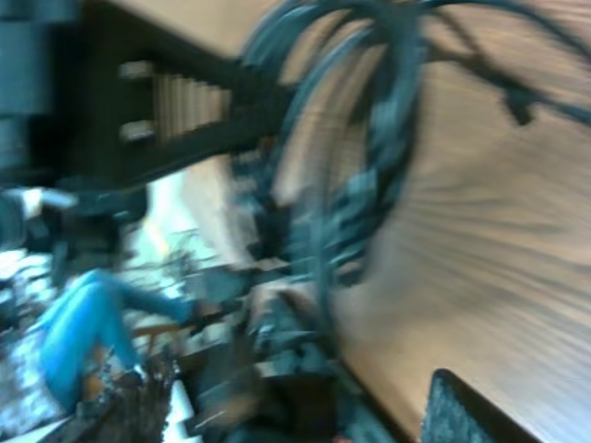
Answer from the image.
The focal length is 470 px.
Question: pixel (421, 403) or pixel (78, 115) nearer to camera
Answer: pixel (78, 115)

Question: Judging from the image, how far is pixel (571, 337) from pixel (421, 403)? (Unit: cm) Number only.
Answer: 13.4

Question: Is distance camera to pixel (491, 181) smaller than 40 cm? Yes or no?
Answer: Yes

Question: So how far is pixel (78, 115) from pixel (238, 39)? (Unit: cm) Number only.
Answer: 63.3

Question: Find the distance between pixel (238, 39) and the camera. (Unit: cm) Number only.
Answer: 73.4

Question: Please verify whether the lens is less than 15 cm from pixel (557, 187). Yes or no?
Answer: No

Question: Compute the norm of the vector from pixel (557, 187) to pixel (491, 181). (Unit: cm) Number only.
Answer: 4.9

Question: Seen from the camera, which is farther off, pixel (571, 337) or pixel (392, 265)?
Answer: pixel (392, 265)

